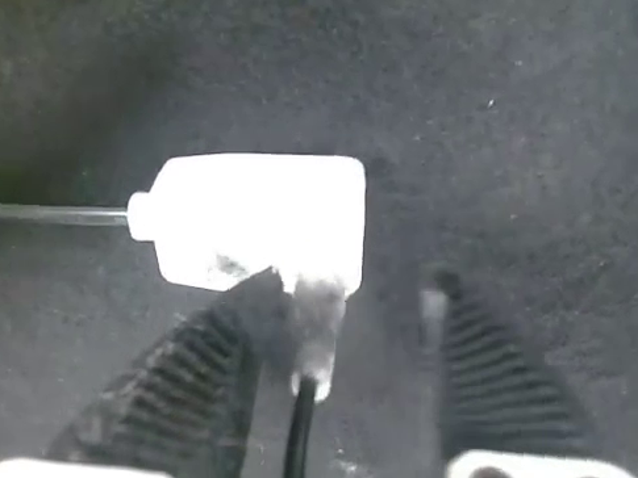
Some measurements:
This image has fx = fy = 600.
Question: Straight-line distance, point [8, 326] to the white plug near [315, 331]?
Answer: 10.4 cm

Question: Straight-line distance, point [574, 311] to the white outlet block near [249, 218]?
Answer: 9.6 cm

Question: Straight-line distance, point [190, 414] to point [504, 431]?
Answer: 4.7 cm

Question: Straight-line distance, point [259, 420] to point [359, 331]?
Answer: 4.8 cm

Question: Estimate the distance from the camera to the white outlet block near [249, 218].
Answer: 12.7 cm

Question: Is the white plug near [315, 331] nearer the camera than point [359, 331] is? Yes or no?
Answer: yes

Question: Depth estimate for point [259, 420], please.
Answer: 19.3 cm

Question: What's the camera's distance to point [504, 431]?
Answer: 8.6 cm

